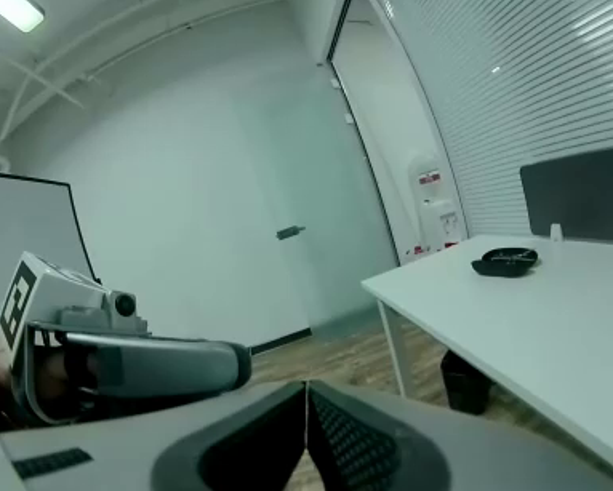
1. Find the distance between the surface at (378, 259) and the camera. Give it in feet.
5.9ft
2. I'm checking: the surface at (124, 269) further than 8ft from the camera? Return a boolean.
false
3. Say the depth of the surface at (229, 226). Give it in feet.
5.8ft
